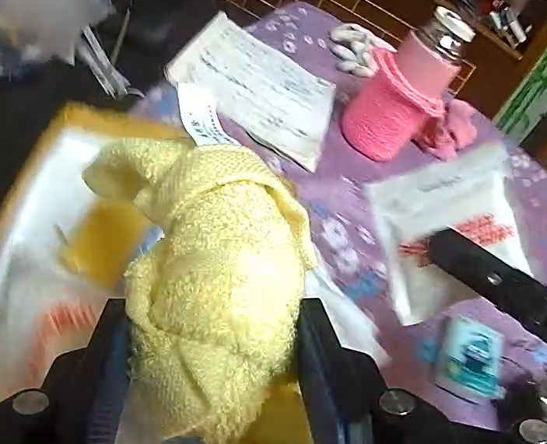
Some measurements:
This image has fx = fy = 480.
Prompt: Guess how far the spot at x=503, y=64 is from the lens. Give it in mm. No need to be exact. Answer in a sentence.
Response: It's about 1186 millimeters away.

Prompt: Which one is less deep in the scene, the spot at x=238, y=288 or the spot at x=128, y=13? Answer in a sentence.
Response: The spot at x=238, y=288 is closest.

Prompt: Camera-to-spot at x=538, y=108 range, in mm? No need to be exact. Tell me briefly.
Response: Approximately 1344 millimeters.

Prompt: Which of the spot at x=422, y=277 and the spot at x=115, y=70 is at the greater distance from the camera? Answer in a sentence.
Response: The more distant is the spot at x=115, y=70.

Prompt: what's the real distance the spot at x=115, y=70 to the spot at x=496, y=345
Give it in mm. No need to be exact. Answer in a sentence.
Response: I'd say 883 millimeters.

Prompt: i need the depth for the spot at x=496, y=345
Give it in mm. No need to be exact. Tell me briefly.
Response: Around 382 millimeters.

